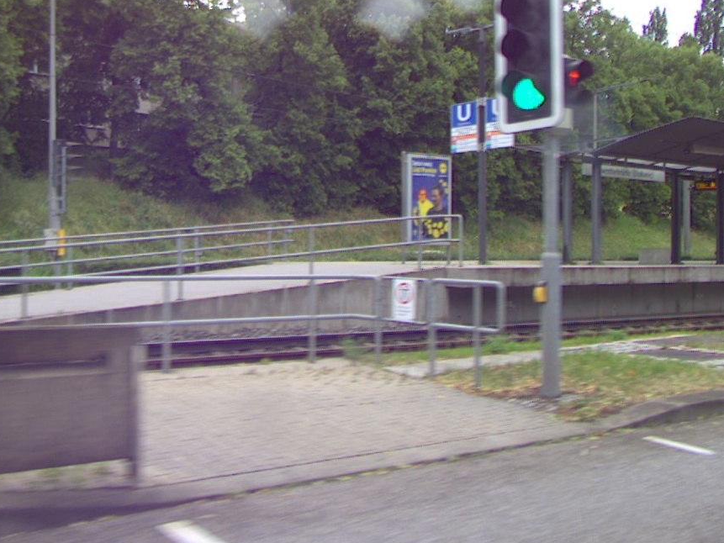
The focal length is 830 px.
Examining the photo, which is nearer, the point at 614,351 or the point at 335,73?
the point at 614,351

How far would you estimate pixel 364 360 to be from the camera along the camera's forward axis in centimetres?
915

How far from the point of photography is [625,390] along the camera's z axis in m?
8.08

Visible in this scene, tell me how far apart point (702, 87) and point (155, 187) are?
5831cm

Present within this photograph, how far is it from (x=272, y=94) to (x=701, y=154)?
22.8 metres

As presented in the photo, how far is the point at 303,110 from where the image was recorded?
137ft

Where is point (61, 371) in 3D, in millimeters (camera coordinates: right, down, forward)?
(-1635, 530, 4340)

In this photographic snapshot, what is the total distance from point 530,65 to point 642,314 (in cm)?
1108

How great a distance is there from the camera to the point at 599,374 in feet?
28.3

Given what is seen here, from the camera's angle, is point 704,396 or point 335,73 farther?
point 335,73

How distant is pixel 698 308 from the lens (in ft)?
71.8

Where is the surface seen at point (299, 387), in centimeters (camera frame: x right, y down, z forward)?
(-57, 100, 744)

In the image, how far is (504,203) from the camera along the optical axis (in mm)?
54483

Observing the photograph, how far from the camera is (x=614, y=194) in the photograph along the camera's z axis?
63402 mm

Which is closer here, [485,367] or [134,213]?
[485,367]

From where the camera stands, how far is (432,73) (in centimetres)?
4740

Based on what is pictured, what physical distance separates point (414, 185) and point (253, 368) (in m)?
10.7

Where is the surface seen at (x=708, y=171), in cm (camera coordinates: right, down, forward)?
(1065, -310, 2872)

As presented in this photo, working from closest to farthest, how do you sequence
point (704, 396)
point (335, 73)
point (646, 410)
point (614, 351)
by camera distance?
point (646, 410) → point (704, 396) → point (614, 351) → point (335, 73)

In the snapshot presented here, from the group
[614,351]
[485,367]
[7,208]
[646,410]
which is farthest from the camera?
[7,208]

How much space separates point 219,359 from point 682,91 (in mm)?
70994

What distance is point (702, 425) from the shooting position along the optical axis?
7409mm

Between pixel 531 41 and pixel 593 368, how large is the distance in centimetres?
329
